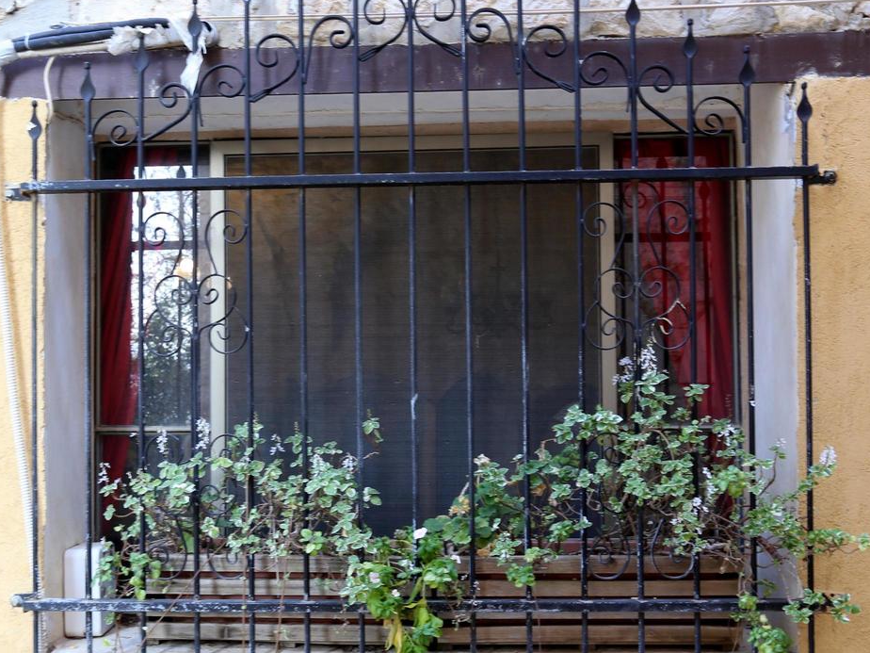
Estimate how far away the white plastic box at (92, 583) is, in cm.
232.4
